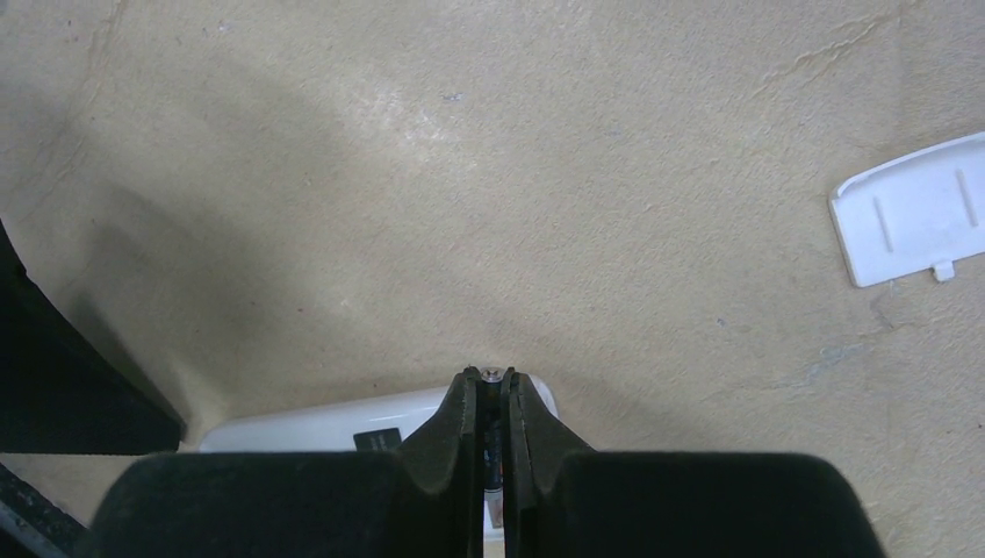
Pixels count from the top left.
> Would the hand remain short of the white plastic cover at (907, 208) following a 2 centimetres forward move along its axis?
yes
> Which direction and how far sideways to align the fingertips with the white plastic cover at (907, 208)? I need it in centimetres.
12.6 right
